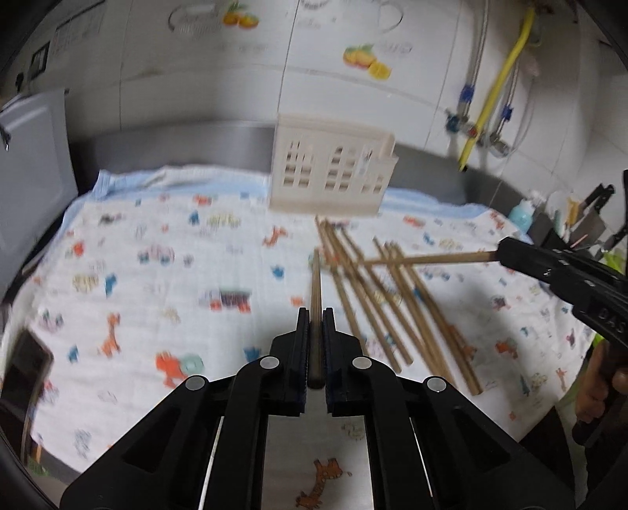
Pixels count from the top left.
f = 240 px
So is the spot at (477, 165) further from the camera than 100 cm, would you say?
no
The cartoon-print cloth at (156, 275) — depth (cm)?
22.8
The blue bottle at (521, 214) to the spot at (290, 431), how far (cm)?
64.1
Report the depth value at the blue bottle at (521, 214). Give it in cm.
43.1
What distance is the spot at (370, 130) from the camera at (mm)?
356
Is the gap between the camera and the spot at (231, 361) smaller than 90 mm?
no
